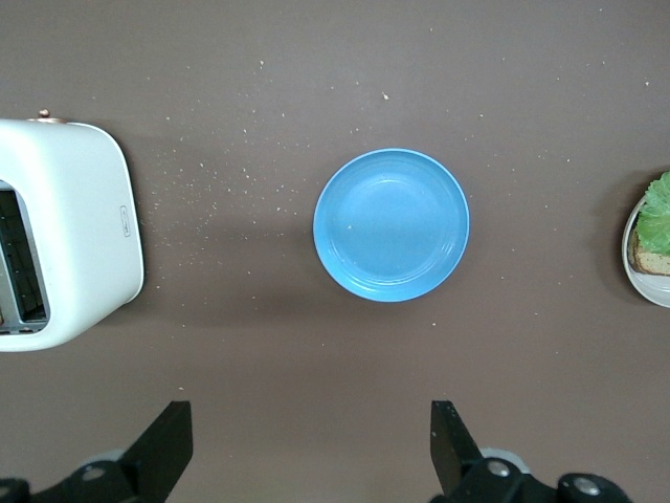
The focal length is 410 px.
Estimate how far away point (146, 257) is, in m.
0.54
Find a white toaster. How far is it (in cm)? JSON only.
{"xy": [73, 231], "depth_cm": 39.0}
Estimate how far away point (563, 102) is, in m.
0.50
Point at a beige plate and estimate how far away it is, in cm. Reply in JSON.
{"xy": [634, 275], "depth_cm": 54.7}
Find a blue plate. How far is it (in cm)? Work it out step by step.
Pixel: (392, 224)
Edges: (313, 225), (469, 225)
Size in the image = 469 - 313 = 156 px
Actual size ≈ 19.9 cm
Depth = focal length × actual size / size in the image = 410 × 19.9 / 156 = 52.3 cm
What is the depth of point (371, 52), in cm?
48.6
